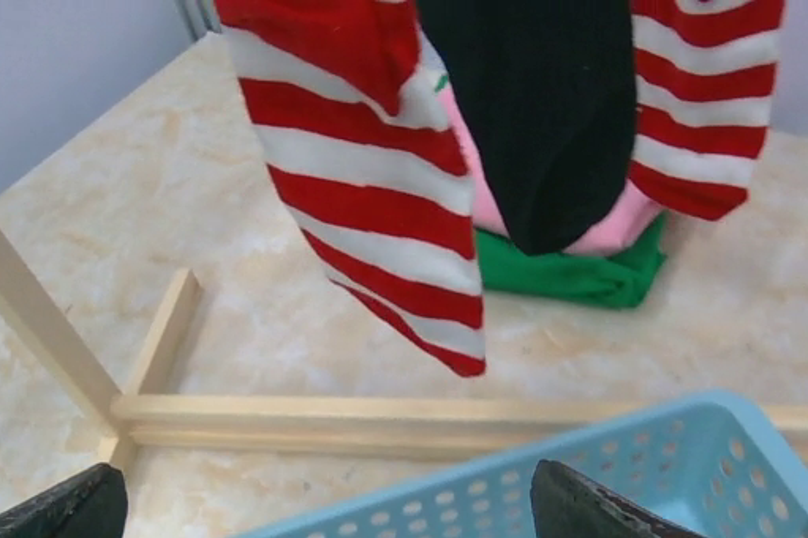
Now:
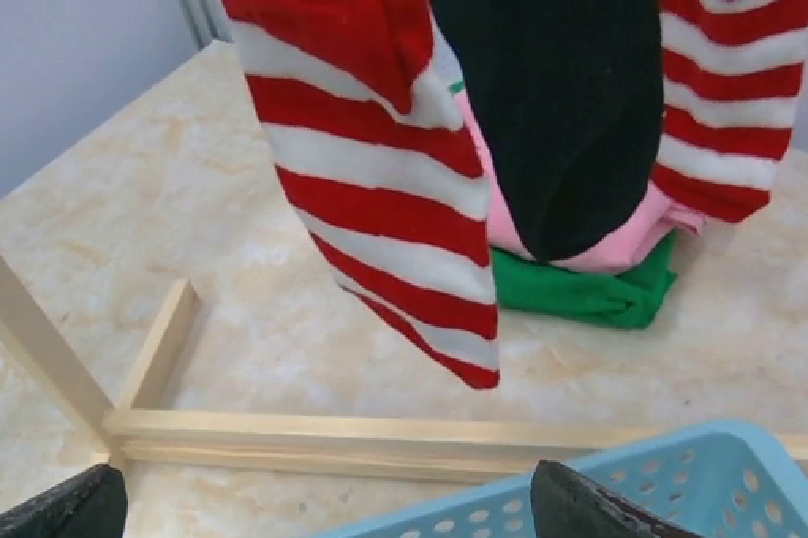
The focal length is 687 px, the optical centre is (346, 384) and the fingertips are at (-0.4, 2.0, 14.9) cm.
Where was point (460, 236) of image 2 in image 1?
[447, 231]
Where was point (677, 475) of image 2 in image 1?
[666, 446]
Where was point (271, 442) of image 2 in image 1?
[274, 424]
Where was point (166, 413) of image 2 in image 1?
[172, 398]
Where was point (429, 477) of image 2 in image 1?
[428, 454]
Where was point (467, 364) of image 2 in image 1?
[455, 353]
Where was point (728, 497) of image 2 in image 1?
[715, 467]
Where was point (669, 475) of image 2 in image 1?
[658, 446]
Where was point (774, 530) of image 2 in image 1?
[758, 495]
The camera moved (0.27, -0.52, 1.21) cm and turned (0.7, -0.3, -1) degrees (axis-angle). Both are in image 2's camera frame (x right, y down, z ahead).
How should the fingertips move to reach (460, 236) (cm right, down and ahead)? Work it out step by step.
Match in image 1: (447, 231)
Lens distortion: small
With the camera's turn undone = (447, 231) rotated by (-0.7, 0.3, 1) degrees = (453, 241)
Disparity in x = 453 - 460 = -7 px, too small to triangulate
Depth ≈ 18.5 cm
Right of the camera = (x - centre x) × depth / focal length = (460 - 346) × 18.5 / 687 = 3.1 cm
Down from the camera = (y - centre y) × depth / focal length = (236 - 384) × 18.5 / 687 = -4.0 cm
Offset = (right, down, depth) - fingertips = (3.1, -4.0, 18.5) - (-0.4, 2.0, 14.9) = (3.5, -6.0, 3.6) cm
Between the fingers? no
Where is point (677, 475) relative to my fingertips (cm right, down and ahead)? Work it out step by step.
Match in image 1: (666, 446)
Lens distortion: small
With the camera's turn undone = (666, 446) rotated by (-0.7, 0.3, 1) degrees = (670, 460)
Disparity in y = 460 - 475 = -15 px
Pixels from centre = 460 - 384 = 76 px
Depth = (focal length × move down - pixels from centre × move ahead) / disparity = (687 × (-0.52) - 76 × 1.21) / (-15) = (-357.24 - 91.96) / (-15) = -449.2 / (-15) = 29.9 cm
Right of the camera = (x - centre x) × depth / focal length = (677 - 346) × 29.9 / 687 = 14.4 cm
Down from the camera = (y - centre y) × depth / focal length = (475 - 384) × 29.9 / 687 = 4.0 cm
Offset = (right, down, depth) - fingertips = (14.4, 4.0, 29.9) - (-0.4, 2.0, 14.9) = (14.8, 2.0, 15.0) cm
Between the fingers? no
